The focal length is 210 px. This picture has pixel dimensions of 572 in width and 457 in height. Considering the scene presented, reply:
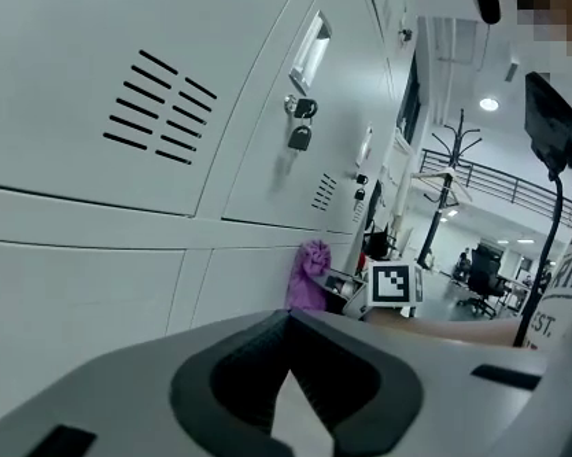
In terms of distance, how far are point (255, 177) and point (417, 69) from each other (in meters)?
6.085

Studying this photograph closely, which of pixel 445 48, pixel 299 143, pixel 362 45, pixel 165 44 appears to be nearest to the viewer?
pixel 165 44

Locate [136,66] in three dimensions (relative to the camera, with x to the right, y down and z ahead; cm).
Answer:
(-9.3, -9.7, 8.8)

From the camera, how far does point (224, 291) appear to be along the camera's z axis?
24.7 cm

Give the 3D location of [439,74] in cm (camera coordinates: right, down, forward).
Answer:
(379.4, -368.7, 357.1)

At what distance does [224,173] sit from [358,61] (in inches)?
12.94

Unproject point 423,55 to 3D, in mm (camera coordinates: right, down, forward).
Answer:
(3110, -3819, 3217)

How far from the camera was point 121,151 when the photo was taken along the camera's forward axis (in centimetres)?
10.6

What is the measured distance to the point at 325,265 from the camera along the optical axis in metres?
0.372

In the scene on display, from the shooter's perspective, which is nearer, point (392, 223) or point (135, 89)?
point (135, 89)

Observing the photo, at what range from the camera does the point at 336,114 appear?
30.1cm

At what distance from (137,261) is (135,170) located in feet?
0.234

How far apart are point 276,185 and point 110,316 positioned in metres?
0.215

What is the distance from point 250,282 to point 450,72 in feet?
20.266

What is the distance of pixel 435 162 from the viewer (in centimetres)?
507.1

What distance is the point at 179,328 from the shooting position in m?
0.206

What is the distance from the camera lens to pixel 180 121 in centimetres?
12.8

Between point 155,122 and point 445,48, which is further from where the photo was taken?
point 445,48

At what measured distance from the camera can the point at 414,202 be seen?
5.628 metres

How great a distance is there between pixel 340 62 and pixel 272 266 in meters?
0.333

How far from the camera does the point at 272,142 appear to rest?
0.212 metres

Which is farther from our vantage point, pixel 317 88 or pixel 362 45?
pixel 362 45

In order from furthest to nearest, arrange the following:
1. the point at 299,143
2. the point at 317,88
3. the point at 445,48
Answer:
the point at 445,48, the point at 317,88, the point at 299,143
